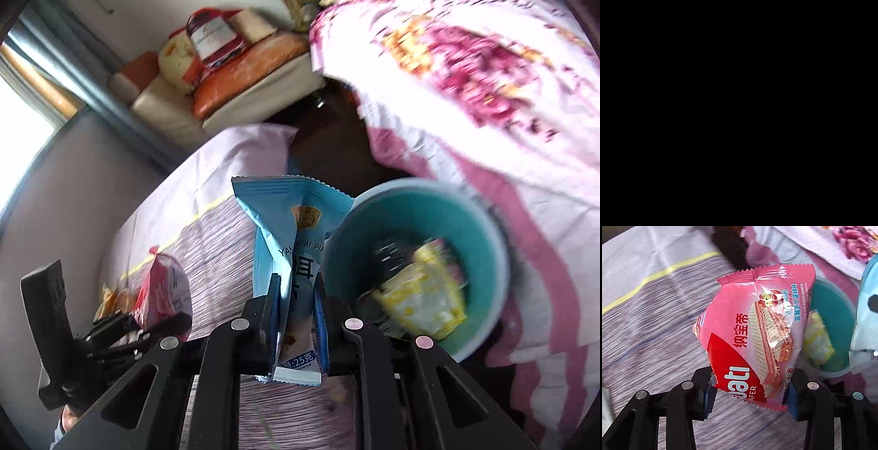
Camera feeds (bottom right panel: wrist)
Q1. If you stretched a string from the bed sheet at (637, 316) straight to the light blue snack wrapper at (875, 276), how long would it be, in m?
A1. 0.294 m.

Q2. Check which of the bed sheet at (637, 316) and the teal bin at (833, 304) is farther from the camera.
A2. The teal bin.

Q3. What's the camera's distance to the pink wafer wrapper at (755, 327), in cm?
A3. 8.9 cm.

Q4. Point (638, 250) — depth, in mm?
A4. 218 mm.

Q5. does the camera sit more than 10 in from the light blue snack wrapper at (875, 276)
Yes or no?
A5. No.

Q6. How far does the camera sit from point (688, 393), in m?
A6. 0.077 m.

